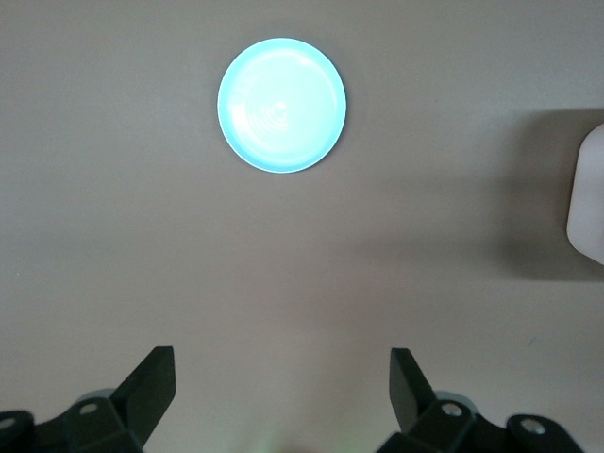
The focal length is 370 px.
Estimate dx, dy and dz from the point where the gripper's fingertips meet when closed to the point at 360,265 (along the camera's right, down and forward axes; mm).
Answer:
(98, -6, 423)

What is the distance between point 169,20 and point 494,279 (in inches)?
24.73

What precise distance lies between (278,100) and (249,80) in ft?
0.17

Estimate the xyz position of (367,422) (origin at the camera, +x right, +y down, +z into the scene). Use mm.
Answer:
(112, 345, 653)

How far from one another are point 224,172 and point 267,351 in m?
0.31

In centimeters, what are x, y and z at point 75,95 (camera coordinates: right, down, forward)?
(-35.3, -20.7, 55.7)

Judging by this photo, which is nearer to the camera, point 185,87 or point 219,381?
point 185,87

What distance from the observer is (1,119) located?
1.879ft

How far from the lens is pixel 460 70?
0.51 m

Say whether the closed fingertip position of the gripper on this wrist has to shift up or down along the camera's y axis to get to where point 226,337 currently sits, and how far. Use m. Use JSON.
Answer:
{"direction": "down", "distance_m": 0.123}

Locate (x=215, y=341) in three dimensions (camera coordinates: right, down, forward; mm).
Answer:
(-156, 193, 637)

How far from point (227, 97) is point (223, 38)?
0.08 meters

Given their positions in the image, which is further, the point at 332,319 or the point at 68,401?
the point at 68,401

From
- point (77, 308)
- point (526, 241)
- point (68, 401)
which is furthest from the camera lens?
point (68, 401)

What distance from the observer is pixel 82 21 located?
53.2 cm

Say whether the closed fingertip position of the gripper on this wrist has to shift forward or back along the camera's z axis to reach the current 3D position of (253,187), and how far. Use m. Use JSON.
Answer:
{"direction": "forward", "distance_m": 0.406}

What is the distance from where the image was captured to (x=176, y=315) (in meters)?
0.63

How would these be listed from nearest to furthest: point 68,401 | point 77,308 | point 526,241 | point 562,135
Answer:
point 562,135, point 526,241, point 77,308, point 68,401

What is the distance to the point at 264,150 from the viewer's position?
0.55 meters

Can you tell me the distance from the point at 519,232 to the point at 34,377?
0.89 metres

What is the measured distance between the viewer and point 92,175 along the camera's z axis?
58.4 cm

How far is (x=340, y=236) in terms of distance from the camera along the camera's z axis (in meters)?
0.58

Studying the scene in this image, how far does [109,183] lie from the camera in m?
0.58

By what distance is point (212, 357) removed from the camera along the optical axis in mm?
645

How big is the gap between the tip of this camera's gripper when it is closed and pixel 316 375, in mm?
512

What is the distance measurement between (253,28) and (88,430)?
0.54 m

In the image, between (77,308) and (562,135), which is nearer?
(562,135)
